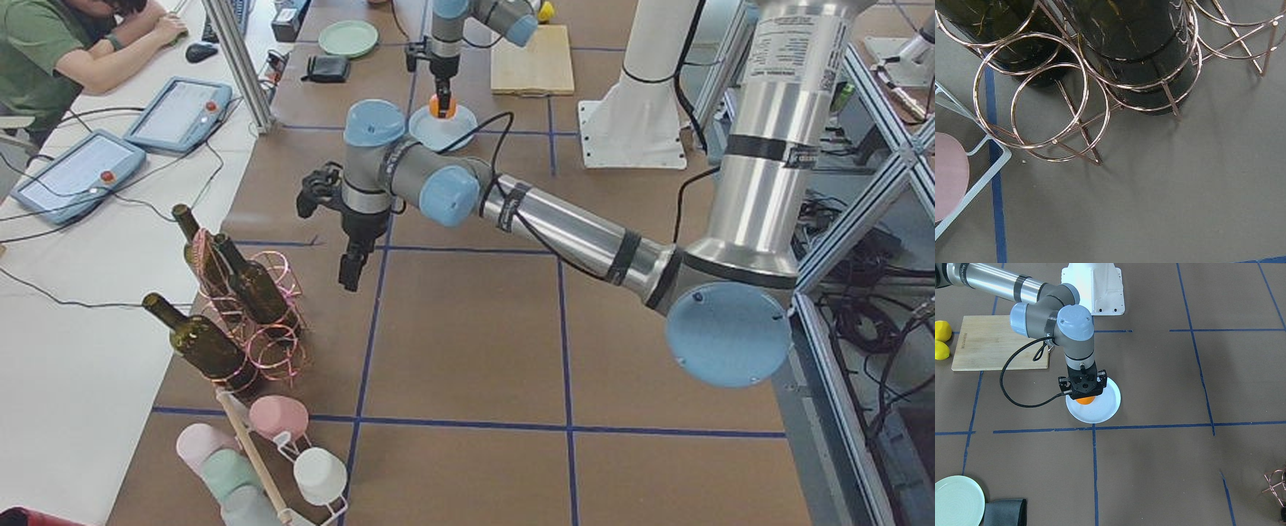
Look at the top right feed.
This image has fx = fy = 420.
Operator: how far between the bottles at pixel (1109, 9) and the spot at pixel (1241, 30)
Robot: Approx. 0.21 m
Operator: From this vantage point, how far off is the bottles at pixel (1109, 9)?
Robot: Approx. 0.24 m
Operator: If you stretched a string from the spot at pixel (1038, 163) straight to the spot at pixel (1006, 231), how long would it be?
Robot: Approx. 0.07 m
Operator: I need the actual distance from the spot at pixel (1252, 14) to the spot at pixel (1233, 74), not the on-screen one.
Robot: Approx. 0.06 m
